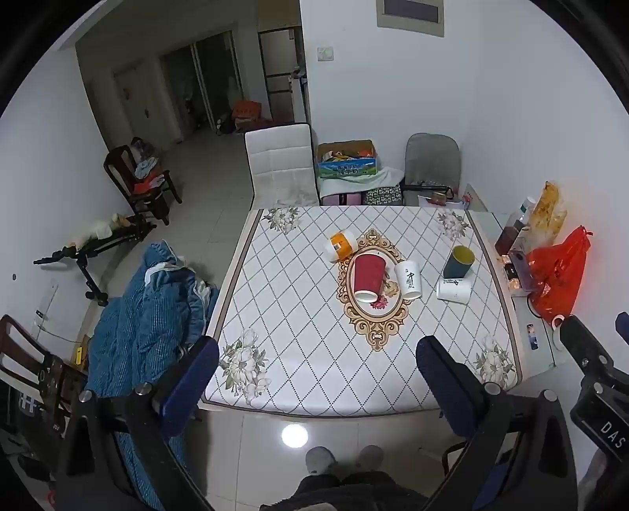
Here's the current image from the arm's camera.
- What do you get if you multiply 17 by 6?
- 102
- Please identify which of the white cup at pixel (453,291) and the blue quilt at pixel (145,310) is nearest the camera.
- Going with the white cup.
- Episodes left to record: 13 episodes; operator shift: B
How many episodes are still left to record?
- 13 episodes
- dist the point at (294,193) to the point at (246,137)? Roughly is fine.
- Estimated: 0.49 m.
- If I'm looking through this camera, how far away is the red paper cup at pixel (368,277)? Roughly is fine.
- Looks like 0.62 m.
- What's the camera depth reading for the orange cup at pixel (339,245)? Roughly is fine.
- It's about 0.70 m away.
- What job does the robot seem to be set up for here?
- handling cups on a table
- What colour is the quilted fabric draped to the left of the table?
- blue
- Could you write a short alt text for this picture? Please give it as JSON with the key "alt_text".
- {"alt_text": "Overhead view of dark robot arms facing a table with a diamond-patterned cover and several cups, in a white-walled room"}
